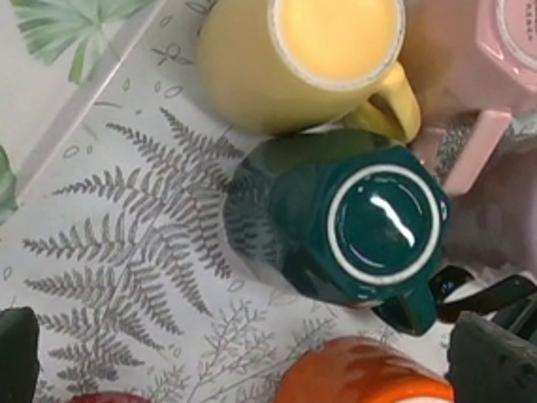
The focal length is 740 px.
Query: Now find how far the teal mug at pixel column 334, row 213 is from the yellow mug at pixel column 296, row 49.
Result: 6.5 centimetres
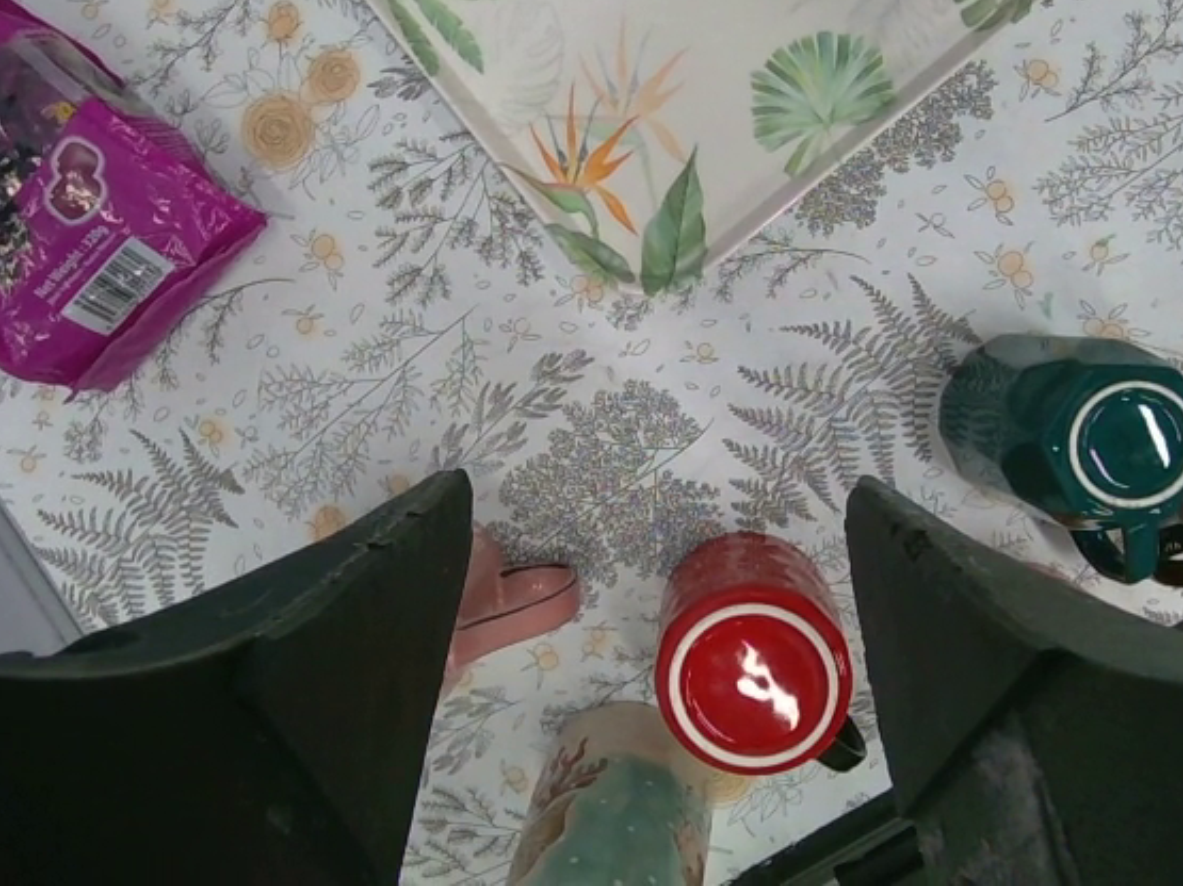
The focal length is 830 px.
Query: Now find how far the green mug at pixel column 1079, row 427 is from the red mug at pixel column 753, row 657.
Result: 15.5 centimetres
